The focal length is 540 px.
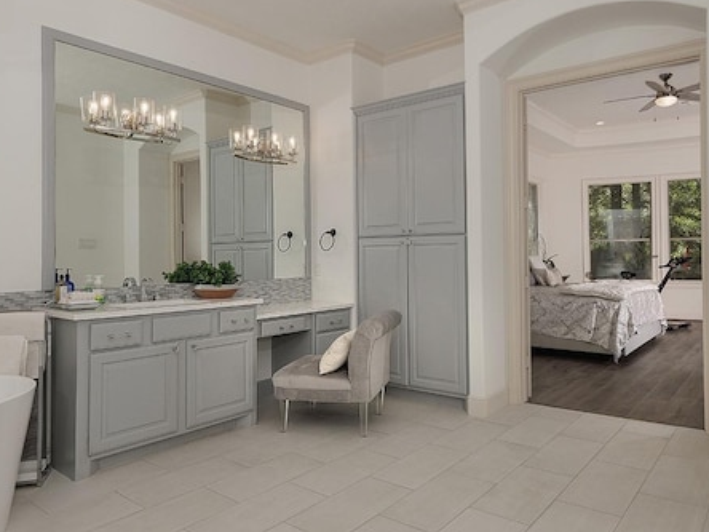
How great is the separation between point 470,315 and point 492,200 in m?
0.91

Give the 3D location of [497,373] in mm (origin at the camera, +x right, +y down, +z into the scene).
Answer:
(1112, 832, 4181)

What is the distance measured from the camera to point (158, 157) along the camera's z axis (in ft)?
12.7

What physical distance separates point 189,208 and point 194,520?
2304 mm

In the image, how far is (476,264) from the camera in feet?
13.3

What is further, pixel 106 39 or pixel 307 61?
pixel 307 61

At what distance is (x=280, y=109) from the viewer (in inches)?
189

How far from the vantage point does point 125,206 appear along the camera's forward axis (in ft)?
12.2

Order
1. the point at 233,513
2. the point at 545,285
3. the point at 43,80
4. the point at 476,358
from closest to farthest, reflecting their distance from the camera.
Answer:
the point at 233,513 < the point at 43,80 < the point at 476,358 < the point at 545,285

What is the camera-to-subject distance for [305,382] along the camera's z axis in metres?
3.61

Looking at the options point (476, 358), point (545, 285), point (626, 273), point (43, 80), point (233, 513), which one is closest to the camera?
point (233, 513)

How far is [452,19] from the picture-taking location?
4380mm

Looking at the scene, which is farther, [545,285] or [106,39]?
[545,285]

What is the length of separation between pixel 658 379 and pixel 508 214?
7.48 feet

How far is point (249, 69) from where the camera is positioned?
15.0ft

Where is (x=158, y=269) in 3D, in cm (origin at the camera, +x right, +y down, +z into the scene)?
(-139, 2, 388)

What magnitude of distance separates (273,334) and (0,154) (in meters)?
2.06

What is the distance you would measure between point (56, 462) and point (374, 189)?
302 centimetres

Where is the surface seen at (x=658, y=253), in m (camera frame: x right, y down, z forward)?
(5.03, -0.21, 8.87)

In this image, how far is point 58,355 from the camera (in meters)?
3.10

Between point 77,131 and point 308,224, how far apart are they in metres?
2.12

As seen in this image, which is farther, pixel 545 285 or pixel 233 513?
pixel 545 285

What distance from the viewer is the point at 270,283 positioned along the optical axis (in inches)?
184
